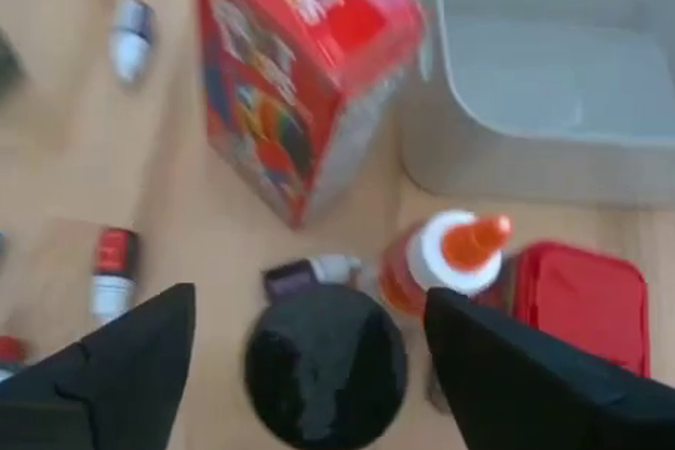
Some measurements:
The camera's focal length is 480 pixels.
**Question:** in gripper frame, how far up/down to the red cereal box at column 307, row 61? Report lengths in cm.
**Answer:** For the arm to point straight at the red cereal box at column 307, row 61, its up/down shift in the gripper's frame is 5.0 centimetres up.

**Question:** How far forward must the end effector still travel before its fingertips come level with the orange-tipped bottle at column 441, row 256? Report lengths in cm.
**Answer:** Projected onto the approach axis, the distance from the fingertips to the orange-tipped bottle at column 441, row 256 comes to 4.7 centimetres.

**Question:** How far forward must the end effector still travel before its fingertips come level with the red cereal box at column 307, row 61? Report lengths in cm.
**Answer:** Projected onto the approach axis, the distance from the fingertips to the red cereal box at column 307, row 61 comes to 5.8 centimetres.

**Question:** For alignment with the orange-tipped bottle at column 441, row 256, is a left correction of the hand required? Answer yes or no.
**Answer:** no

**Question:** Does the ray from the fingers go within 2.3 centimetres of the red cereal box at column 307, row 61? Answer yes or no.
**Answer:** no

